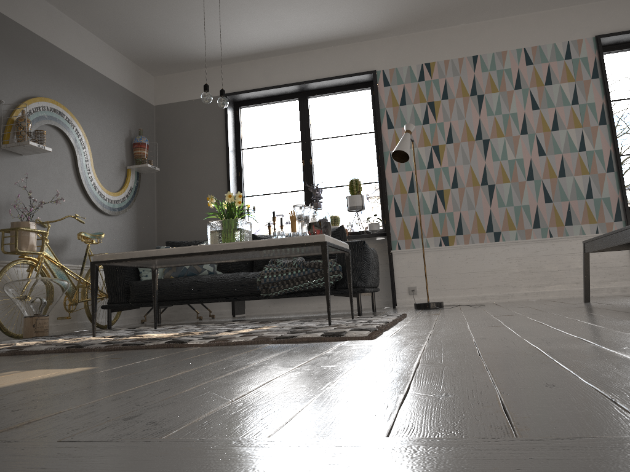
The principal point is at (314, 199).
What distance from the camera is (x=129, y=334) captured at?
341 centimetres

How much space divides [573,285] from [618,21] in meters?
2.75

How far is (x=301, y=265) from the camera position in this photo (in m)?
4.24

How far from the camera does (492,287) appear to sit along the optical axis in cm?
548

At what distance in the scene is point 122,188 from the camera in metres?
5.84

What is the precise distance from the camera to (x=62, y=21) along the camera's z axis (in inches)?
205

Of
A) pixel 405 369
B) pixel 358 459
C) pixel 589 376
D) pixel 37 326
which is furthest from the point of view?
pixel 37 326

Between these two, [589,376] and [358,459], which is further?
[589,376]

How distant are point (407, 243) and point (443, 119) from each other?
139 cm

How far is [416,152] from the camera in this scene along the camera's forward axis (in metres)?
5.87

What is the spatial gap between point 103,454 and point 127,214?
5535 mm

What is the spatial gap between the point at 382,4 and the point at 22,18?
10.8 ft

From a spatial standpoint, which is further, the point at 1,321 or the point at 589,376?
the point at 1,321

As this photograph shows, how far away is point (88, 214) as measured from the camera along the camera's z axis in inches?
208

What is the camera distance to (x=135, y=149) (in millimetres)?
6075

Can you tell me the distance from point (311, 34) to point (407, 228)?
237 cm

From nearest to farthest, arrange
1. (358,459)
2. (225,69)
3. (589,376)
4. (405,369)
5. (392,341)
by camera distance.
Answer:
1. (358,459)
2. (589,376)
3. (405,369)
4. (392,341)
5. (225,69)

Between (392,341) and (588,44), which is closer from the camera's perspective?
(392,341)

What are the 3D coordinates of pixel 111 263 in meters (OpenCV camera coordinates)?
(-1.27, 0.41, 3.40)

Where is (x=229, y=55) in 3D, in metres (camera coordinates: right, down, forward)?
(-1.00, -1.67, 6.36)

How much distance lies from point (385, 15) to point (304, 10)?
854 mm

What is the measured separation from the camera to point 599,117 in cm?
549

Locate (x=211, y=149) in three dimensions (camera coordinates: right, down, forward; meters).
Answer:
(-1.23, -0.59, 6.47)
